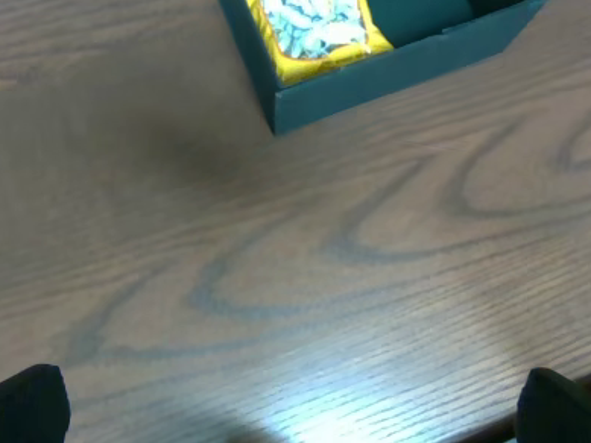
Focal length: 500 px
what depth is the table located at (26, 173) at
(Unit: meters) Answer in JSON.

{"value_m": 0.375}

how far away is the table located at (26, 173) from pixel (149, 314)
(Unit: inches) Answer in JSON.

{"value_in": 5.8}

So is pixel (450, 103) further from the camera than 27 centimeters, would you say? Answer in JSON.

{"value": true}

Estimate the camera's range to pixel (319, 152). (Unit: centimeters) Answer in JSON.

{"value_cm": 38.7}

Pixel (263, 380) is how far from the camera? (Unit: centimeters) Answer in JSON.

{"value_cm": 35.4}

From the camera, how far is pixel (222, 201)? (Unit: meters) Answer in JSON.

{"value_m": 0.377}

